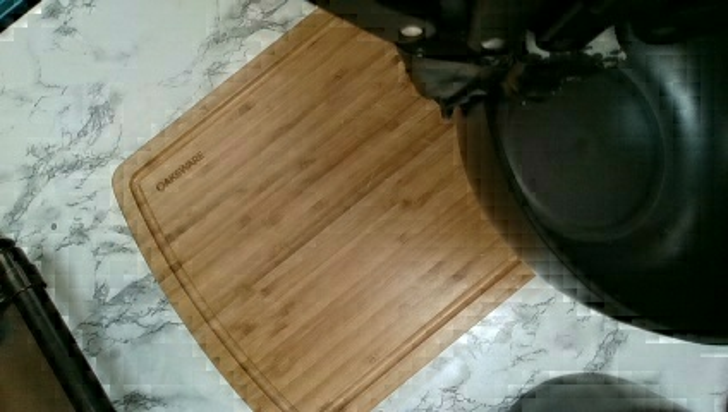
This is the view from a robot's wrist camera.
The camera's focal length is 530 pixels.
<question>Is the board located at (318, 232) less than 20 centimeters out from the lens?
a) No
b) Yes</question>
<answer>a) No</answer>
<question>camera to the marble counter located at (69, 103) distance pls
a) 28.3 centimeters
b) 50.8 centimeters</question>
<answer>b) 50.8 centimeters</answer>
<question>The spot at pixel (411, 163) is how far from the camera?
a) 44.8 centimeters
b) 21.5 centimeters</question>
<answer>a) 44.8 centimeters</answer>
<question>Is the spot at pixel (265, 256) less than 20 centimeters from the camera?
a) Yes
b) No</question>
<answer>b) No</answer>
